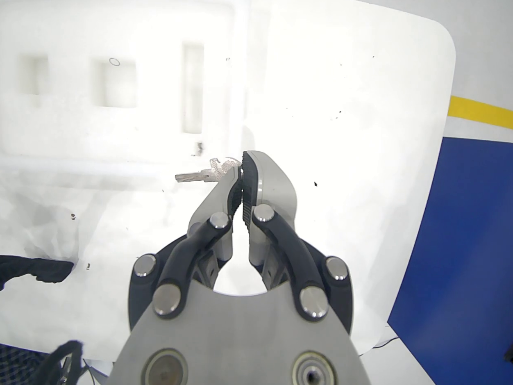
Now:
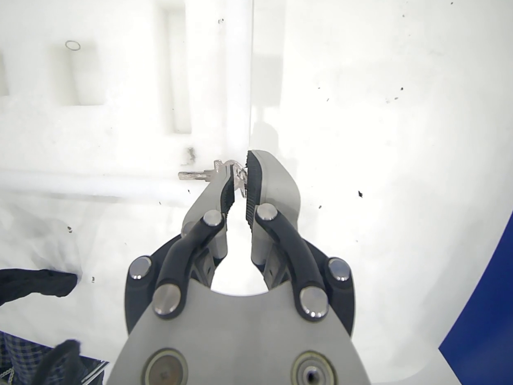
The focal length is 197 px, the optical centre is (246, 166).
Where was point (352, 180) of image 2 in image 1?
[309, 173]
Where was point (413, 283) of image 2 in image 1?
[360, 257]
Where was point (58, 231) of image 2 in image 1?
[60, 219]
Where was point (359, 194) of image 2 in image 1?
[315, 184]
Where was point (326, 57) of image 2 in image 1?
[294, 88]
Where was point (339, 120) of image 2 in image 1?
[302, 130]
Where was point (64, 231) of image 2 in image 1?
[67, 218]
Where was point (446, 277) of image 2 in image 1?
[385, 252]
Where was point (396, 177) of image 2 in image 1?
[342, 172]
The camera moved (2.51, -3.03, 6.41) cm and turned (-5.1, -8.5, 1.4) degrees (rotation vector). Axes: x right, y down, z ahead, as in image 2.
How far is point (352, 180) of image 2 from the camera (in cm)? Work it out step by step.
In image 1: (309, 173)
Lens distortion: small
Corrected for the turn = (309, 173) rotated by (5.1, 8.5, -1.4) degrees = (343, 153)
Shift in y = 153 - 180 = -27 px
Pixels from centre = 153 - 166 = -13 px
Depth = (focal length * move down - pixels from centre * move ahead) / shift = (197 * (-3.03) - (-13) * 6.41) / (-27) = (-596.91 - (-83.33)) / (-27) = -513.58 / (-27) = 19.0 cm
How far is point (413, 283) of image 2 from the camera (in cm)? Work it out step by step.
In image 1: (360, 257)
Lens distortion: too large to triangulate
Depth by eye: about 22.9 cm
